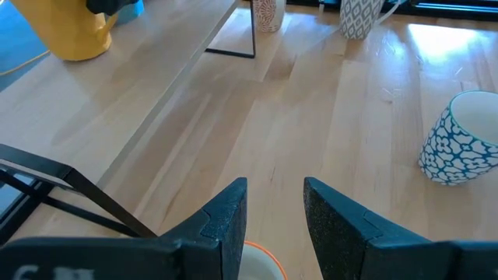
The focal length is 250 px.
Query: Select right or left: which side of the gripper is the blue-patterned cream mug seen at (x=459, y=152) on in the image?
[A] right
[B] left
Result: A
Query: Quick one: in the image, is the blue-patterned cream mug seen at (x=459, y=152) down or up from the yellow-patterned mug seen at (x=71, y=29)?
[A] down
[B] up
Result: A
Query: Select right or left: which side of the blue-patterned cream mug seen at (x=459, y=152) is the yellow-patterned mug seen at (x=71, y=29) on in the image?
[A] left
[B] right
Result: A
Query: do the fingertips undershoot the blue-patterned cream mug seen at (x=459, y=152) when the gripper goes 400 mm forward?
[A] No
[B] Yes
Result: A
